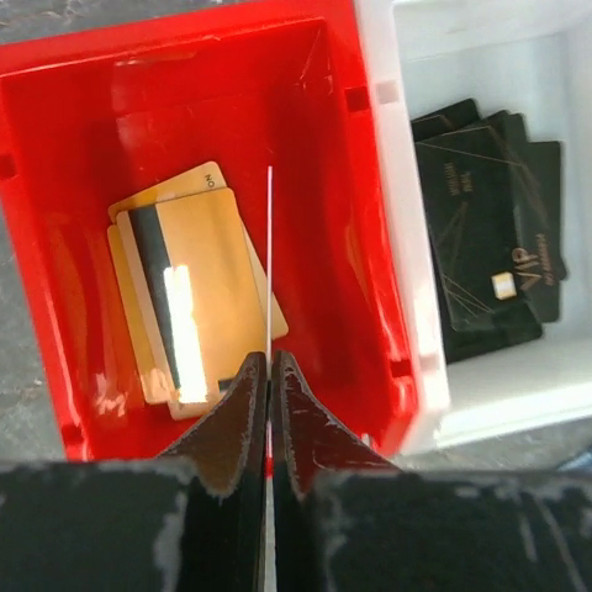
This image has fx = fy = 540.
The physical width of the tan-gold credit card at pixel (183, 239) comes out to 53 millimetres.
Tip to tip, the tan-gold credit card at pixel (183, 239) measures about 86 millimetres.
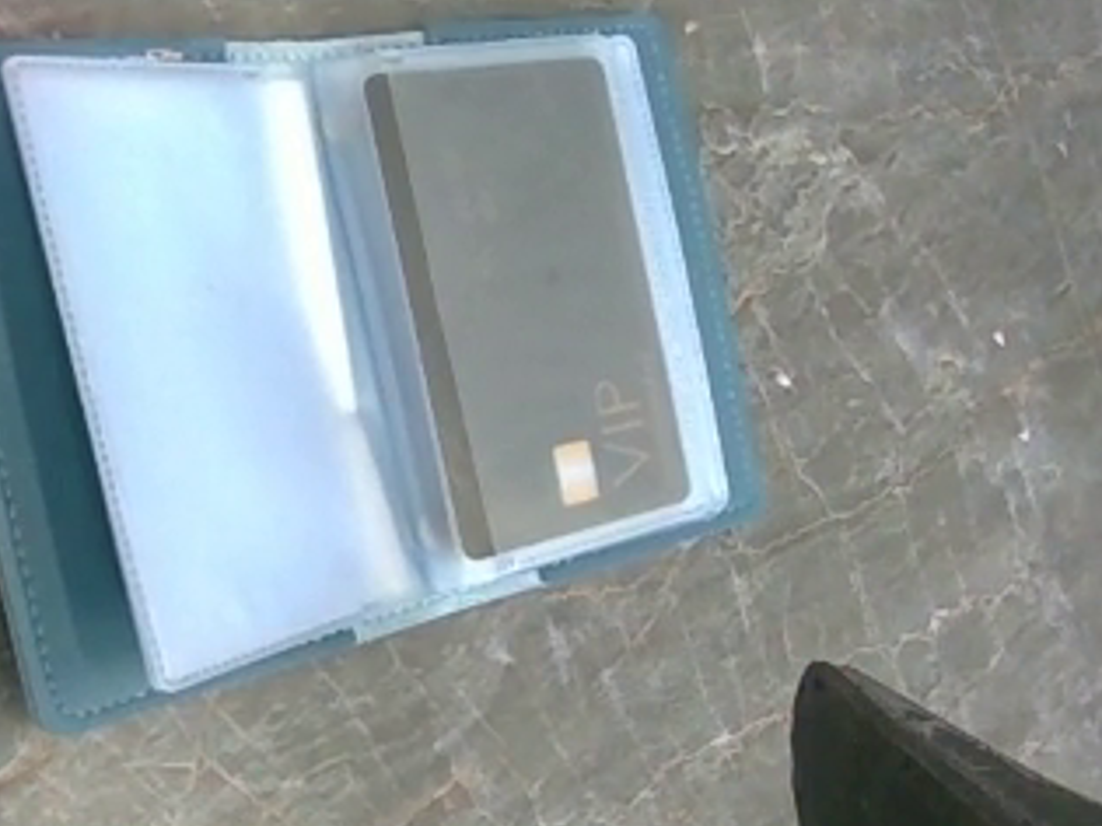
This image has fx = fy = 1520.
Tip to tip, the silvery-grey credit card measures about 84 millimetres.
